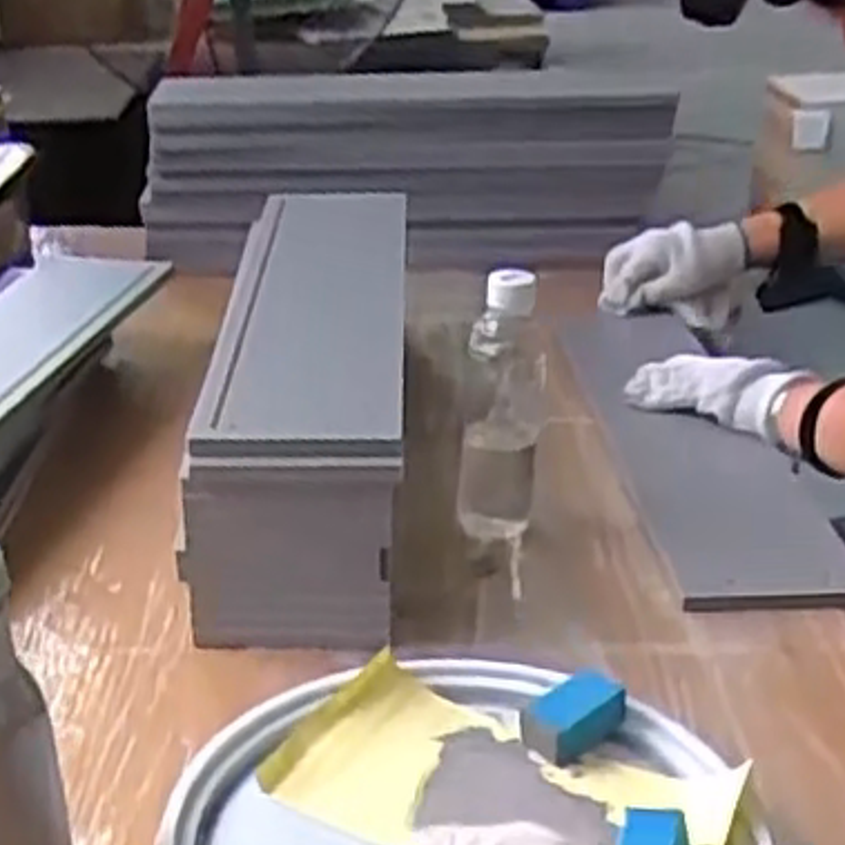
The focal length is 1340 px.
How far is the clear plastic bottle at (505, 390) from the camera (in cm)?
95.4
